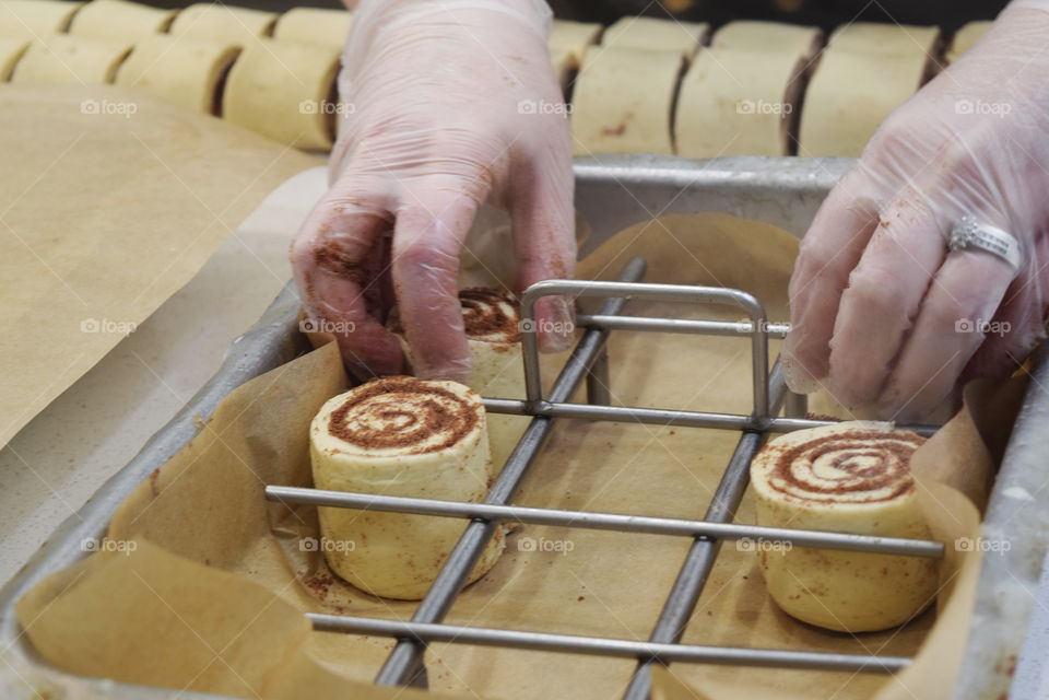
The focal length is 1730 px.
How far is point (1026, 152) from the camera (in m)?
0.465
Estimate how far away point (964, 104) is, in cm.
47.2
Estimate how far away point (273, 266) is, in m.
0.631
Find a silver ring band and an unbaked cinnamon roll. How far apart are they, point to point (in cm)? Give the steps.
Silver ring band: at (985, 241), depth: about 45.0 cm
Unbaked cinnamon roll: at (405, 466), depth: about 46.4 cm
Gap in the image plane: about 16.3 cm
Depth gap = 46.4 - 45.0 = 1.4 cm
Total distance = sqrt(gap in the image plane^2 + depth gap^2) = sqrt(16.3^2 + 1.4^2) = 16.4 cm
